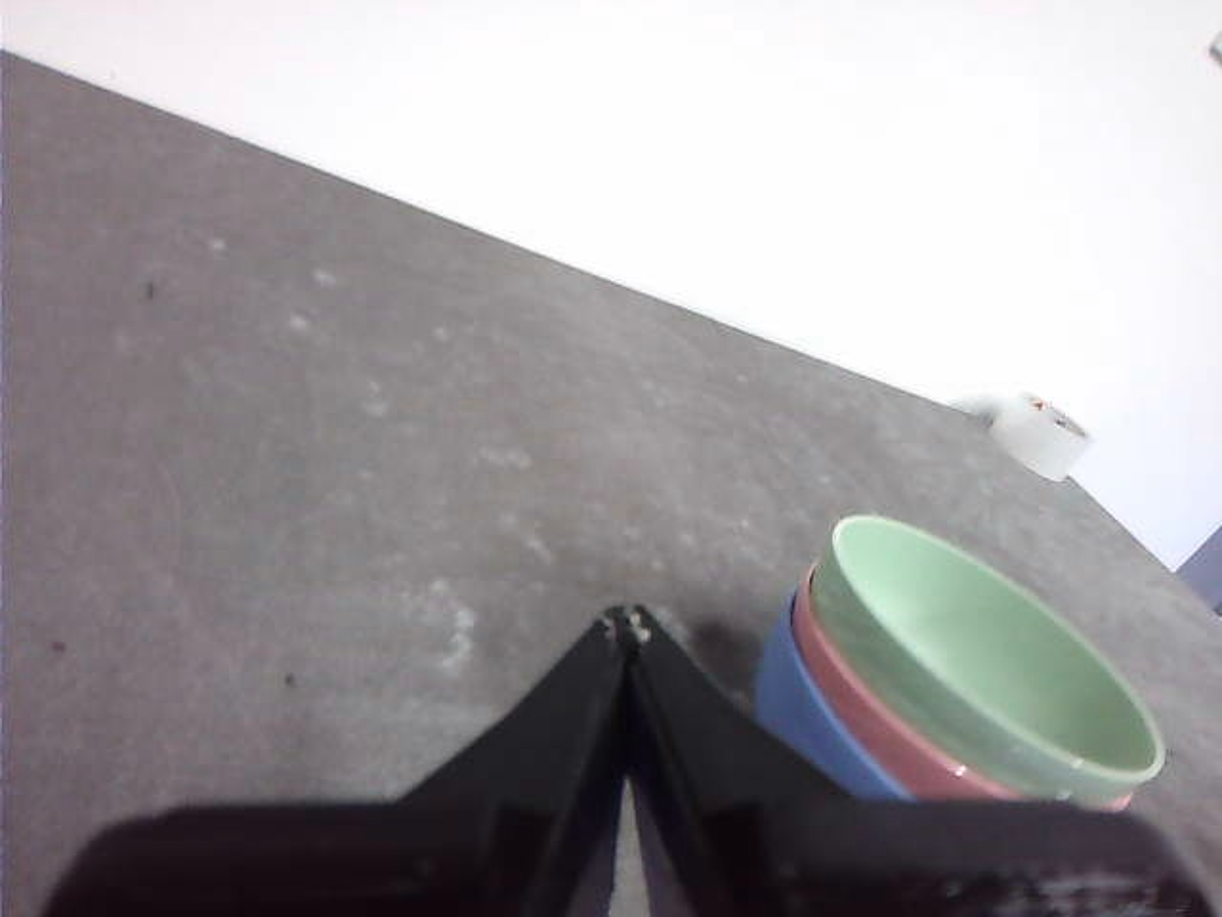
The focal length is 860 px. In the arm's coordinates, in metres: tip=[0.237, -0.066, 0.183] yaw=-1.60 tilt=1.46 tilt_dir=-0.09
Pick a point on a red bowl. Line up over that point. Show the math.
Red bowl: pixel (883, 726)
Going straight down, the gripper lands: below the image
Error right in the image ≈ 0.147 m
Error up in the image ≈ 0.126 m
Image right, in the arm's axes = (cos(yaw), sin(yaw)) = (cos(-1.60), sin(-1.60)) = (-0.029, -1.000)
Image up, in the arm's axes = (-sin(yaw), cos(yaw)) = (1.000, -0.029)
Move = error right * image right + error up * image up = 0.147 * (-0.029, -1.000) + 0.126 * (1.000, -0.029) = (0.122, -0.151) m
Target = tip + move = (0.237, -0.066) + (0.122, -0.151) = (0.359, -0.217) m
Distance to move = sqrt(0.122^2 + (-0.151)^2) = 0.194 m
Lined up to begin with (within 0.02 m)? 0.194 >= 0.02, so no
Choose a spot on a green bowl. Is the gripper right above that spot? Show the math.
Green bowl: pixel (984, 660)
Going straight down, the gripper lands: below the image
Error right in the image ≈ 0.246 m
Error up in the image ≈ 0.226 m
Image right, in the arm's axes = (cos(yaw), sin(yaw)) = (cos(-1.60), sin(-1.60)) = (-0.029, -1.000)
Image up, in the arm's axes = (-sin(yaw), cos(yaw)) = (1.000, -0.029)
Move = error right * image right + error up * image up = 0.246 * (-0.029, -1.000) + 0.226 * (1.000, -0.029) = (0.219, -0.253) m
Target = tip + move = (0.237, -0.066) + (0.219, -0.253) = (0.456, -0.319) m
Distance to move = sqrt(0.219^2 + (-0.253)^2) = 0.335 m
Lined up (within 0.02 m)? 0.335 >= 0.02, so no
